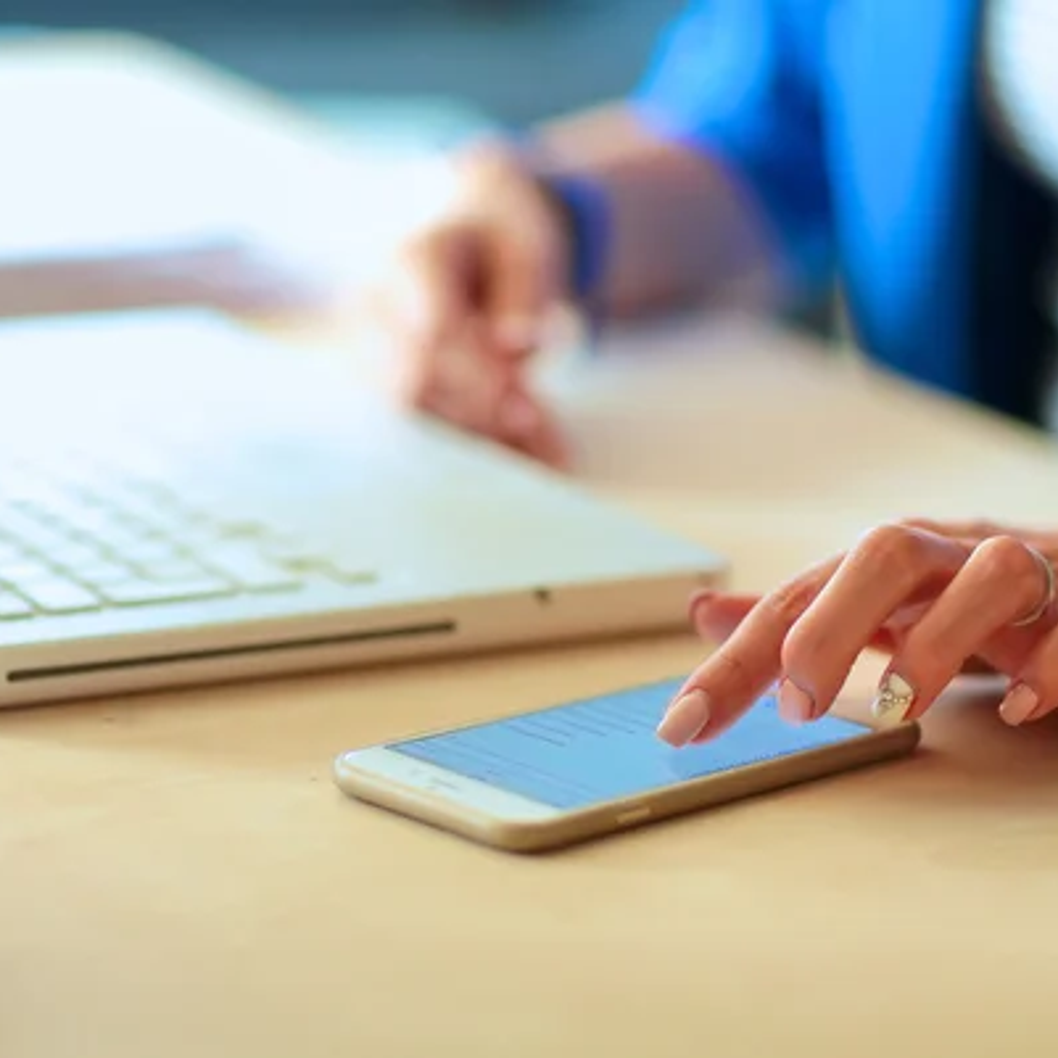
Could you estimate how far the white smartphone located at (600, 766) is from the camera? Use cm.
Approximately 95.9 cm.

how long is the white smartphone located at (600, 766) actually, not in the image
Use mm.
Approximately 146 mm.

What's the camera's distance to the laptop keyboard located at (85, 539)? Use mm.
Approximately 1089 mm.

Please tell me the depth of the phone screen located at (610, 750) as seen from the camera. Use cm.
Approximately 97.1 cm.

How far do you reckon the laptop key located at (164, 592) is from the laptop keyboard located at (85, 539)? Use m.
Approximately 0.051 m.

